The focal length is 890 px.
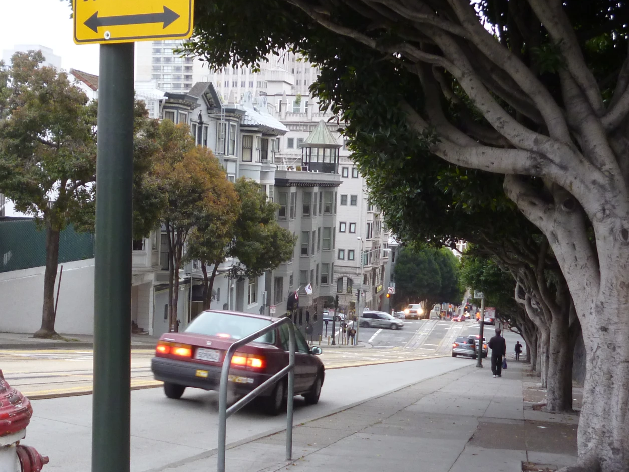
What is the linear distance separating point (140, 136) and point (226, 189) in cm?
673

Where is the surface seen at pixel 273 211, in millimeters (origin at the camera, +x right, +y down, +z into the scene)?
(-2036, -1191, 43818)

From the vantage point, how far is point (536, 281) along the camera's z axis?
20.6 meters

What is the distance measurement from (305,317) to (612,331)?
53694 mm

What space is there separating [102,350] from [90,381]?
32.1ft

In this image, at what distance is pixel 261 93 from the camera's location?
238 ft

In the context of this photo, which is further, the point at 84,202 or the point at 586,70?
the point at 84,202

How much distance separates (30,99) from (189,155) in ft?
26.8

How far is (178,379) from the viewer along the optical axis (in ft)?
40.3

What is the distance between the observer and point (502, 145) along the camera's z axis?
10.4 m

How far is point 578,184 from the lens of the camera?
8.35 m

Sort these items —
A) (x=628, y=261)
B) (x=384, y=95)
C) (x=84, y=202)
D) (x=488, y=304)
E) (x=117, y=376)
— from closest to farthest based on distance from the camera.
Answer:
(x=117, y=376)
(x=628, y=261)
(x=384, y=95)
(x=84, y=202)
(x=488, y=304)

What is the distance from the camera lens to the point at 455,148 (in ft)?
32.0

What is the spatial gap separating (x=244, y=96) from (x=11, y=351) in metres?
38.6

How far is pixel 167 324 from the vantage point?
4319cm

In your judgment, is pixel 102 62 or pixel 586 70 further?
pixel 586 70

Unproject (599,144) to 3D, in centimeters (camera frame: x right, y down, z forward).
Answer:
(266, -86, 849)

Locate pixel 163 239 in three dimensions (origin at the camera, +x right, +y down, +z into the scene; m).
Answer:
(-6.95, 0.15, 40.32)

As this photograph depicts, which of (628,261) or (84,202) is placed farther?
(84,202)

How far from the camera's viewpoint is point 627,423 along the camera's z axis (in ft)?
26.5

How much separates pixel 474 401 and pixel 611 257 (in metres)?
10.6

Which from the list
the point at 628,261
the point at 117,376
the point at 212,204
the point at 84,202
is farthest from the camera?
the point at 212,204

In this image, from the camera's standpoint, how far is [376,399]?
16.3m
